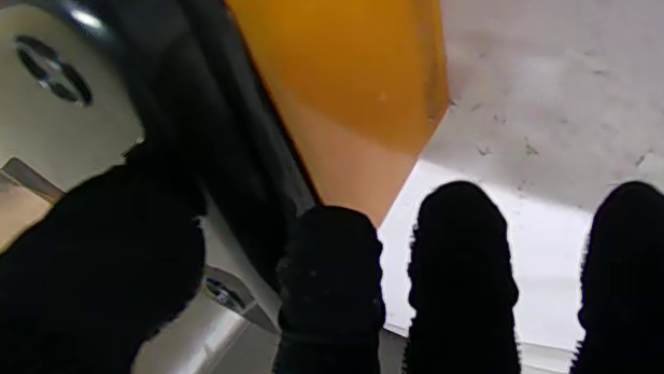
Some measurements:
Between the point at (522,346) and the glossy lid @ (121,9), the object deeper in the scene is the point at (522,346).
The camera's distance to the point at (431,254) comes out to 0.120 m.
The glossy lid @ (121,9) and the point at (486,253) are 0.076 m apart.
Of the point at (503,185) and the point at (486,253), the shallower in depth is the point at (486,253).
From where the picture was taken, the point at (506,294) is about 0.115 m away.
The distance from the camera to the point at (583,216) is 0.177 m.
Along the camera's viewing axis, the point at (145,86) is 0.083 m out.
In the real scene, the point at (503,185) and the point at (506,294) are separated by 0.082 m, point to point.
